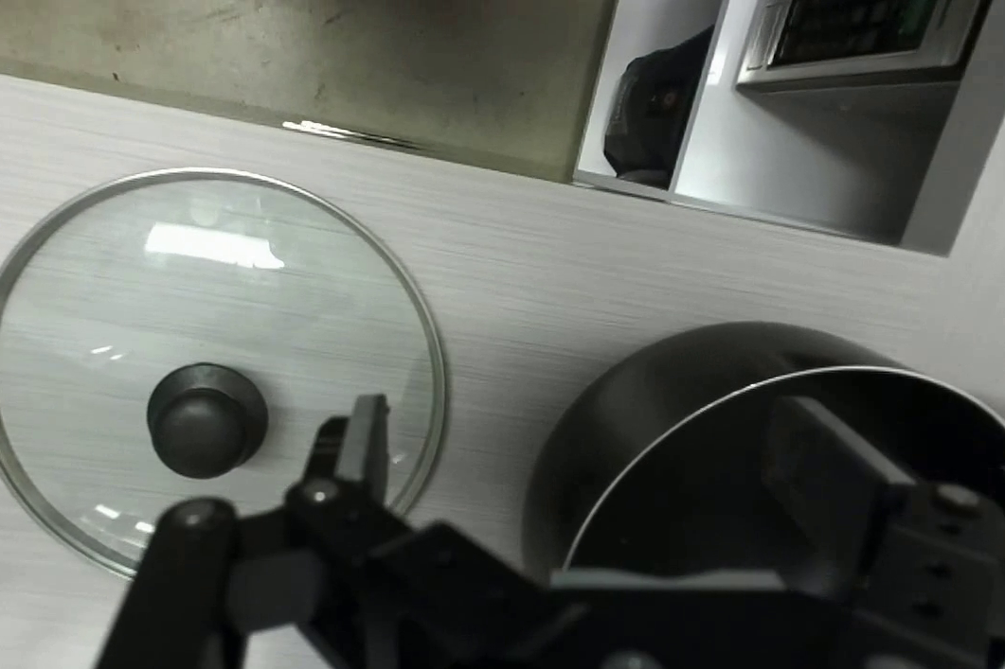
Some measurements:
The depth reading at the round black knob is 32.7 centimeters.
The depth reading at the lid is 36.8 centimeters.
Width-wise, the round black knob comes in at 5.4 centimeters.
